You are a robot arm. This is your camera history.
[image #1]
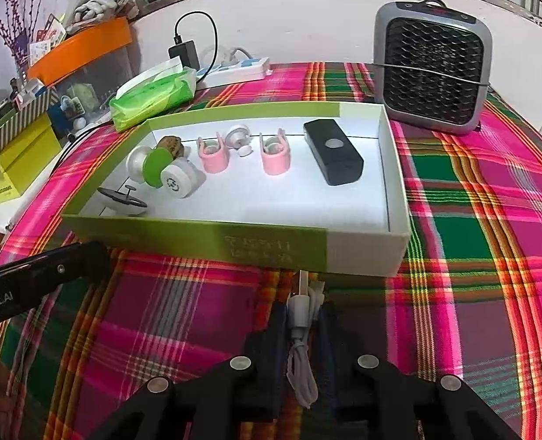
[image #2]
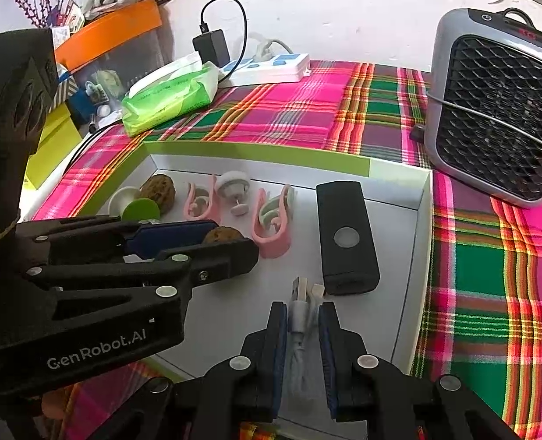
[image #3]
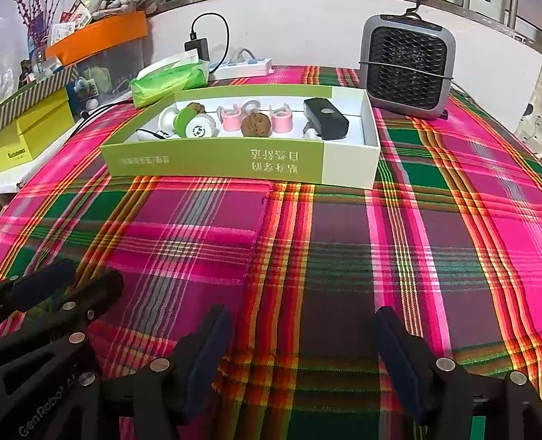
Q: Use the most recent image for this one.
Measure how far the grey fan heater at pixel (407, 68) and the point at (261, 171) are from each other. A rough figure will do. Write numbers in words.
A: Twenty-three centimetres
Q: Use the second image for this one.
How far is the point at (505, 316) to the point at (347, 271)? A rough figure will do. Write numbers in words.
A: Ten centimetres
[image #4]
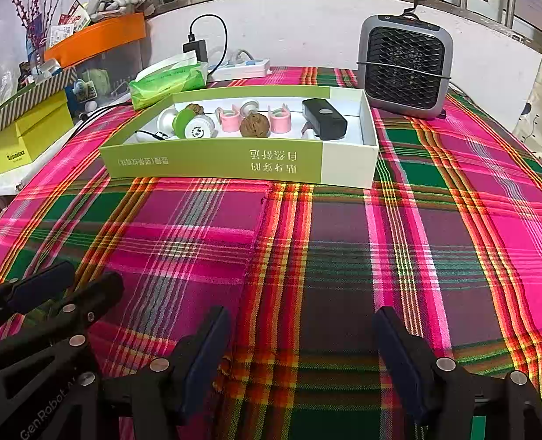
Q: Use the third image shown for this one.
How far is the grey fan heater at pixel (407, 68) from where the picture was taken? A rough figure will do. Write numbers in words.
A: Twenty-five centimetres
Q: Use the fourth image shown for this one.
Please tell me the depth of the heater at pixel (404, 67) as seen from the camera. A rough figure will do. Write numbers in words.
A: Twenty-five centimetres
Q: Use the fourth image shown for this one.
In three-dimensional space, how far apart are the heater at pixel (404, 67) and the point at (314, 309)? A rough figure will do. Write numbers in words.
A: Twenty-nine centimetres
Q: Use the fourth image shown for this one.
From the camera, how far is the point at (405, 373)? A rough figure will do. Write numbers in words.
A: Seven centimetres
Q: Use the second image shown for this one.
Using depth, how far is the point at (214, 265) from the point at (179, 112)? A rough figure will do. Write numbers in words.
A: Twenty-seven centimetres
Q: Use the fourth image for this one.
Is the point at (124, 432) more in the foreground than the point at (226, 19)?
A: Yes
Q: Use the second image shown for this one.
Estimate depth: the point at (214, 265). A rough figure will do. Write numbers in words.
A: Eleven centimetres
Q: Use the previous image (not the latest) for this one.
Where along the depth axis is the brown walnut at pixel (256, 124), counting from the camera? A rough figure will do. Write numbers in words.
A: Twenty-four centimetres
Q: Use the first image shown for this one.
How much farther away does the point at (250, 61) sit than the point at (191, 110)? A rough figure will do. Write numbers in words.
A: Eight centimetres
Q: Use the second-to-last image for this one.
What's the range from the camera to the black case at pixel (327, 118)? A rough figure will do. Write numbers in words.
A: Twenty-three centimetres
